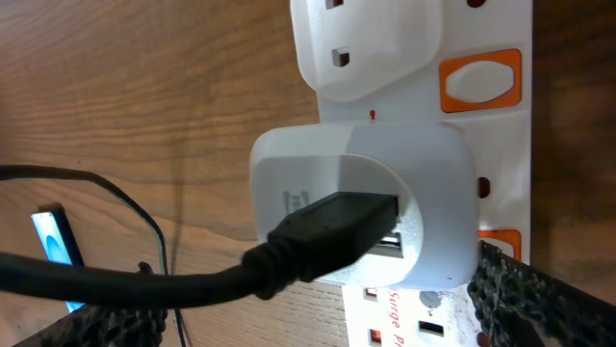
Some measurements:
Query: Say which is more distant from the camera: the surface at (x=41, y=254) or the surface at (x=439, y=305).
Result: The surface at (x=41, y=254).
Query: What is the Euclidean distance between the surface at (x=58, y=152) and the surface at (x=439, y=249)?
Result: 0.351 m.
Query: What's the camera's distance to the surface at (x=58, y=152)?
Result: 0.296 m.
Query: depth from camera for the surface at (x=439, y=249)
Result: 0.073 m.
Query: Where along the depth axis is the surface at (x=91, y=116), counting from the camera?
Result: 0.247 m.
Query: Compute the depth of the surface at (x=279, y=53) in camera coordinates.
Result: 0.146 m.
